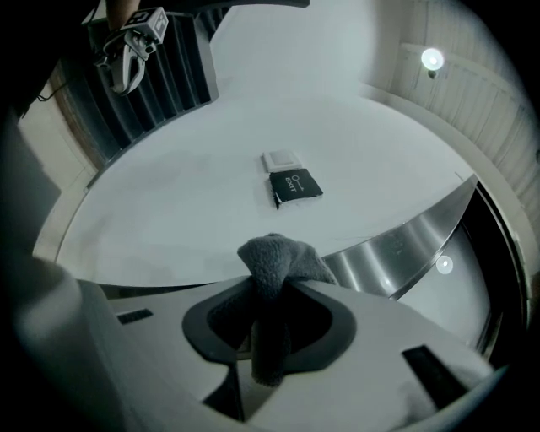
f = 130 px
- Locate the grey cloth and estimate the distance from the camera (centimetres).
- [275, 261], 9.1 centimetres
- For point [319, 217] and point [264, 288], which is farther from the camera? Answer in a sentence.
- Of point [319, 217] and point [264, 288], the more distant from the viewpoint is point [319, 217].
